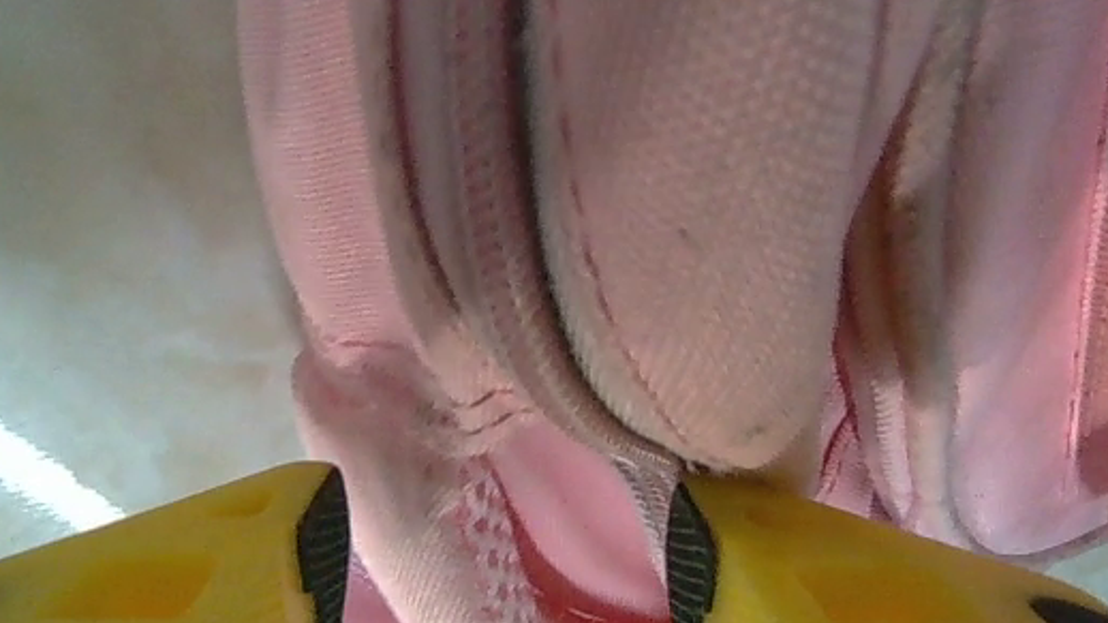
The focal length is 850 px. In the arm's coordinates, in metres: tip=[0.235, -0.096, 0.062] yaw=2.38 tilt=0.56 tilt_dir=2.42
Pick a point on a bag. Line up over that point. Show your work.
Bag: at (721, 39)
Spot straight below the gripper: (456, 446)
Error right in the picture ≈ 0.015 m
Error up in the picture ≈ 0.053 m
Picture right, in the arm's axes = (cos(yaw), sin(yaw)) = (cos(2.38), sin(2.38)) = (-0.724, 0.690)
Picture up, in the arm's axes = (-sin(yaw), cos(yaw)) = (-0.690, -0.724)
Move = error right · picture right + error up · picture up = 0.015 · (-0.724, 0.690) + 0.053 · (-0.690, -0.724) = (-0.047, -0.028) m
Target = tip + move = (0.235, -0.096) + (-0.047, -0.028) = (0.188, -0.124) m
Length of the move = √((-0.047)² + (-0.028)²) = 0.055 m
Lined up before moving (within 0.02 m)? 0.055 ≥ 0.02, so no
